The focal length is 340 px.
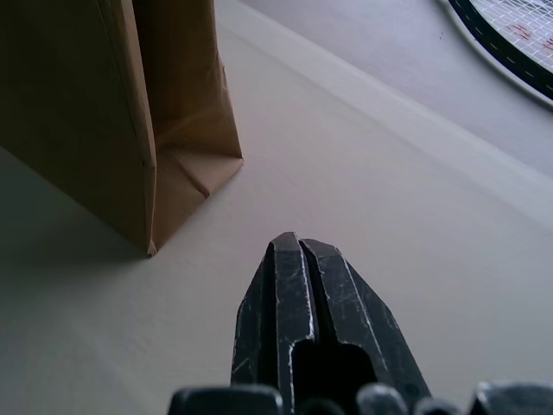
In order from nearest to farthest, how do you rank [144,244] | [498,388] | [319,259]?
[498,388] < [319,259] < [144,244]

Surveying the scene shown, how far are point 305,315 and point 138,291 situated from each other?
0.135 m

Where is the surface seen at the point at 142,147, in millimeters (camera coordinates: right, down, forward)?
(-52, -24, 136)

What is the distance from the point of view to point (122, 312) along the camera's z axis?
0.166m

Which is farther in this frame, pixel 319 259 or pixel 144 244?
pixel 144 244

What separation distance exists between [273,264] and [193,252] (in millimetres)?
124

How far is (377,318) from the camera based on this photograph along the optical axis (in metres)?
0.065

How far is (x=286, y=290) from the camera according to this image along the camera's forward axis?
2.66 inches

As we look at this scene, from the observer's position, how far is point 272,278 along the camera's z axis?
0.071 m

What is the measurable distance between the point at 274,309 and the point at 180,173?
0.162m

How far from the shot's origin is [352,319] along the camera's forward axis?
6.3cm

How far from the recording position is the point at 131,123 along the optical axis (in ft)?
0.419

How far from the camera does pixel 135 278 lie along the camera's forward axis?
17.7cm

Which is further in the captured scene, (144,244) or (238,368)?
(144,244)

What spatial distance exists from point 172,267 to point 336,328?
13.8 cm

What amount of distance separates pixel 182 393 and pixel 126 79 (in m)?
0.104

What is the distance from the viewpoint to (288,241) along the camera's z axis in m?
0.084

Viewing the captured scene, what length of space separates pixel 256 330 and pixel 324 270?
2.0 cm

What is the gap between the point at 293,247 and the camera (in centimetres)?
8.1

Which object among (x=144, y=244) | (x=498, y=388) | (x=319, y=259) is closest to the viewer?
(x=498, y=388)

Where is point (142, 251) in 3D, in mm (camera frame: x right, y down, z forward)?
(-72, 24, 187)

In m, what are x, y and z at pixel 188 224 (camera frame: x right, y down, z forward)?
(-0.049, 0.010, 0.199)
